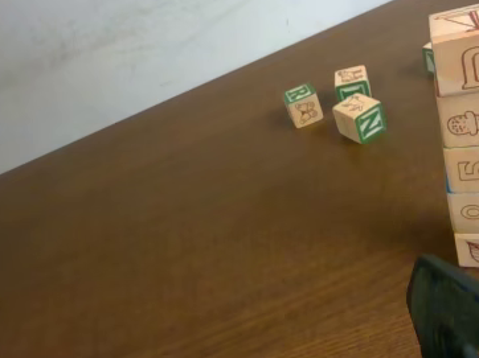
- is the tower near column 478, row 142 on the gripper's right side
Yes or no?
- yes
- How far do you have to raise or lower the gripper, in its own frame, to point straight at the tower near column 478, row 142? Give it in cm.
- 2.2 cm down
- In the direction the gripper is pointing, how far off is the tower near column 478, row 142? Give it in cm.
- 10.9 cm
